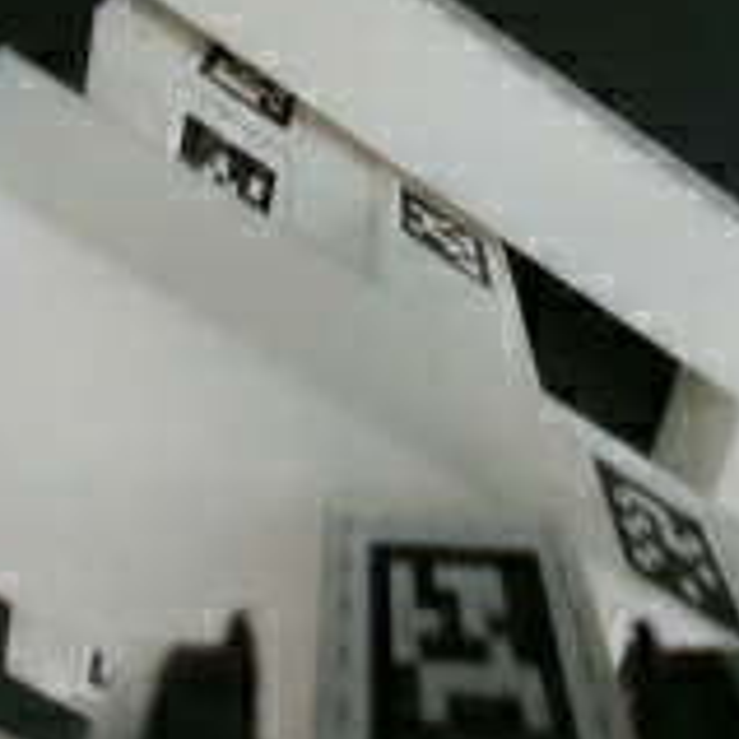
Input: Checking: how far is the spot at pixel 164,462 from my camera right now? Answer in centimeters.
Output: Estimated at 9.7 cm.
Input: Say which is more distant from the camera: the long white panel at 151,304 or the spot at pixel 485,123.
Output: It's the spot at pixel 485,123.
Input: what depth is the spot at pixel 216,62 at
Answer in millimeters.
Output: Roughly 154 mm.
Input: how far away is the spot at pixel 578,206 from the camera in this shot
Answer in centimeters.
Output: Close to 15.4 cm.
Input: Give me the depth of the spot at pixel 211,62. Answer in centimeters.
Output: The spot at pixel 211,62 sits about 15.3 cm away.
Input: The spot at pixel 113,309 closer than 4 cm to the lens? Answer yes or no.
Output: No
